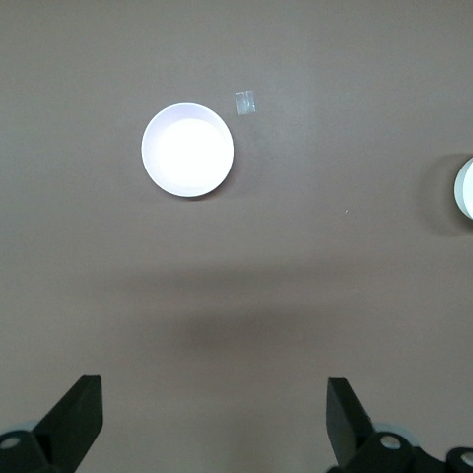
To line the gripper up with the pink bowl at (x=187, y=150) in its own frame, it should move 6.3 centimetres to the left and 15.5 centimetres up.
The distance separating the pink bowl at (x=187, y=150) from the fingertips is 41.4 centimetres.
